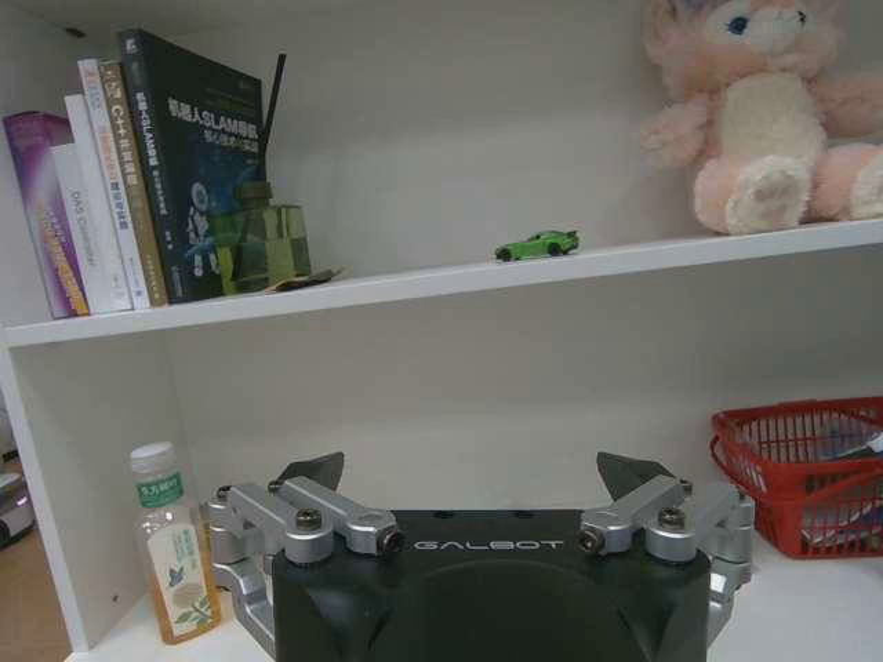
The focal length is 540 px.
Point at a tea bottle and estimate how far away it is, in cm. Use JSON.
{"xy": [170, 541], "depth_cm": 54.5}
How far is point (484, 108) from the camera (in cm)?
66.1
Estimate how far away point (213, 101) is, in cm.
59.8
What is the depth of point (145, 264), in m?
0.54
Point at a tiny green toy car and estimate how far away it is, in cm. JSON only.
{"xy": [536, 244], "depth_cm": 51.5}
